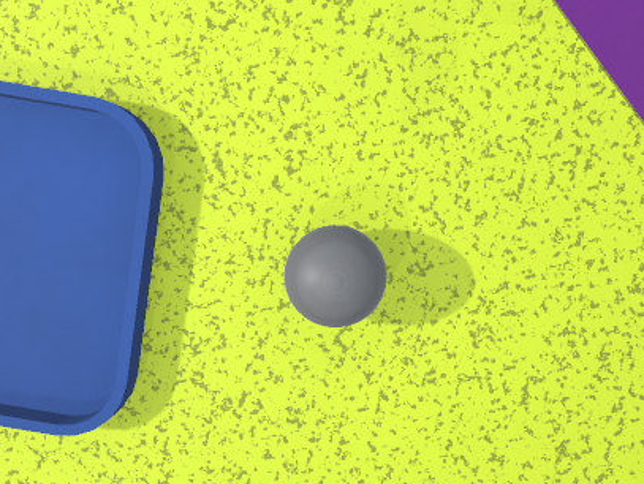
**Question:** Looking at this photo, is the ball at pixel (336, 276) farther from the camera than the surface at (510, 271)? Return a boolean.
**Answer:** false

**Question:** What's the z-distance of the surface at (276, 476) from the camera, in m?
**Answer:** 0.289

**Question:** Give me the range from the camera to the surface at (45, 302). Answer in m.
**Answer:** 0.284

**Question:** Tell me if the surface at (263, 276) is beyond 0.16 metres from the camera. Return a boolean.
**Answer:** true

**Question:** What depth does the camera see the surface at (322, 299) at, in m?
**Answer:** 0.242

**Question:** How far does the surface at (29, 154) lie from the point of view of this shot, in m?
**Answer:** 0.281

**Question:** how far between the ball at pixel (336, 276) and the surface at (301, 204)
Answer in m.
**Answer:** 0.055

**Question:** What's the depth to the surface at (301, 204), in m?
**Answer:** 0.282

